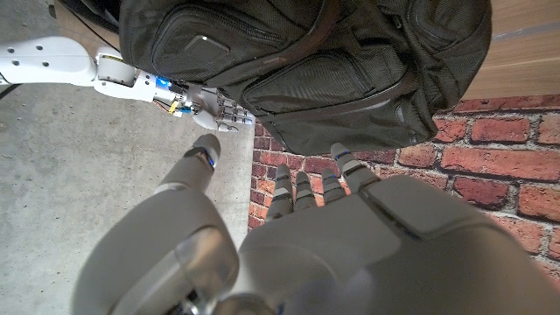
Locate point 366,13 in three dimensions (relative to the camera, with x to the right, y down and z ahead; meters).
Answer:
(0.077, -0.116, 0.165)

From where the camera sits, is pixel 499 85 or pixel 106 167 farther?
pixel 106 167

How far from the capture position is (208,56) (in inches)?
8.86

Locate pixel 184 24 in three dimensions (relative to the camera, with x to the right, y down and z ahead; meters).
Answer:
(-0.075, -0.104, 0.160)

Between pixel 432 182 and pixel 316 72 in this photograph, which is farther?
pixel 432 182

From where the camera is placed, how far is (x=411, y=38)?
0.191m

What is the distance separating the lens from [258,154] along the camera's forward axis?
1.110 m

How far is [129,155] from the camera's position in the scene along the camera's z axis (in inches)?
32.17

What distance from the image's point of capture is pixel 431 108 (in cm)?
29.0

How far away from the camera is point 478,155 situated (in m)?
0.474

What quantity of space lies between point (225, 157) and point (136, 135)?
0.413 meters

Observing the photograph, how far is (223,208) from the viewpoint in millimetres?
1114

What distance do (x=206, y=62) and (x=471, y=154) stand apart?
628 millimetres

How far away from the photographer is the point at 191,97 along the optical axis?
50.8 centimetres

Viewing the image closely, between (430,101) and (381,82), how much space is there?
0.108m

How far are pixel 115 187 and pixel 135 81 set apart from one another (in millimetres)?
561

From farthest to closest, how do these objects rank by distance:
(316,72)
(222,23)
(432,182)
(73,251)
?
(73,251) → (432,182) → (316,72) → (222,23)

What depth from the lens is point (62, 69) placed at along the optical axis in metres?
0.374

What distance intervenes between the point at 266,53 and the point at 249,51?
0.017 metres

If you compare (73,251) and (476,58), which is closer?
(476,58)

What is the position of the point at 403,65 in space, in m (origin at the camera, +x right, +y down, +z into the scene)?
(0.143, -0.099, 0.217)

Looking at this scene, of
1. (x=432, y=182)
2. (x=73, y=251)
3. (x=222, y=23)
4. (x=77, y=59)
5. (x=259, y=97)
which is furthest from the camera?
(x=73, y=251)

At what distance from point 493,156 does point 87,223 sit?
4.246 ft
